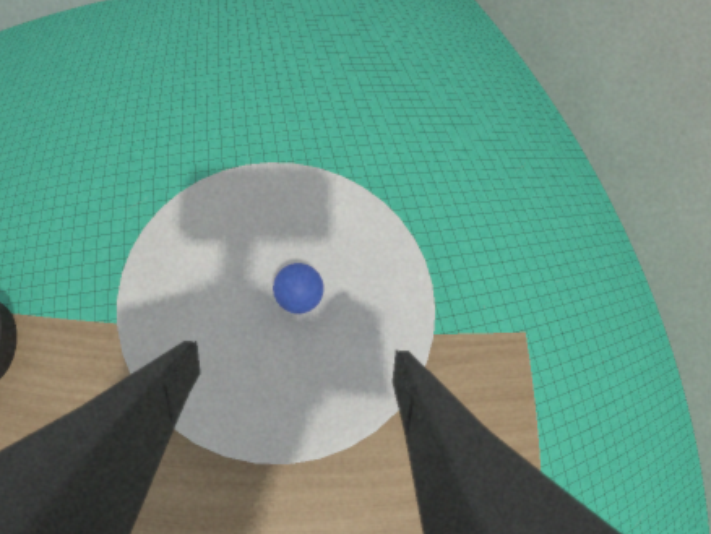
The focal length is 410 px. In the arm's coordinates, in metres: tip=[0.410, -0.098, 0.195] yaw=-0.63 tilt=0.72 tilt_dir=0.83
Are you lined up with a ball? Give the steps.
Ball: at (297, 288)
Going straight down, the gripper lands at: (289, 397)
Gap right in the image ≈ 0.001 m
Gap up in the image ≈ 0.054 m
Image right, in the arm's axes = (cos(yaw), sin(yaw)) = (cos(-0.63), sin(-0.63)) = (0.808, -0.589)
Image up, in the arm's axes = (-sin(yaw), cos(yaw)) = (0.589, 0.808)
Move = gap right × image right + gap up × image up = 0.001 × (0.808, -0.589) + 0.054 × (0.589, 0.808) = (0.033, 0.043) m
New position = tip + move = (0.410, -0.098) + (0.033, 0.043) = (0.443, -0.055) m
Length of the move = √(0.033² + 0.043²) = 0.054 m
Lined up (within 0.02 m)? 0.054 ≥ 0.02, so no
